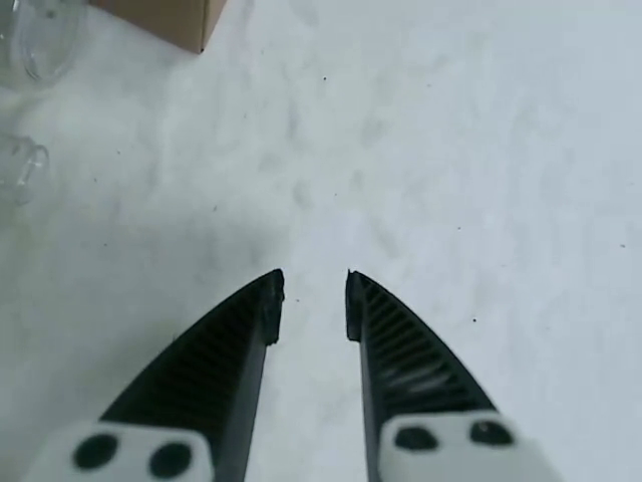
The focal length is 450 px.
What is the depth value of the spot at (211, 215)? (Unit: centimeters) It's about 16.7 centimeters away.
How far is the spot at (573, 240) from where the picture was taken? (Unit: centimeters) It's roughly 20.7 centimeters from the lens.
Is the gap between the camera and the spot at (357, 106) smaller than 10 centimeters? Write 1 for yes and 0 for no. 0
Guess how far the spot at (378, 223) is from the lens. (Unit: centimeters) Somewhere near 18.4 centimeters.
I need to know if the spot at (575, 406) is closer than 40 centimeters to the camera. Write 1 for yes and 0 for no. 1
For the log: distance between the spot at (378, 223) and the spot at (211, 215)? (Unit: centimeters) It's about 6.6 centimeters.
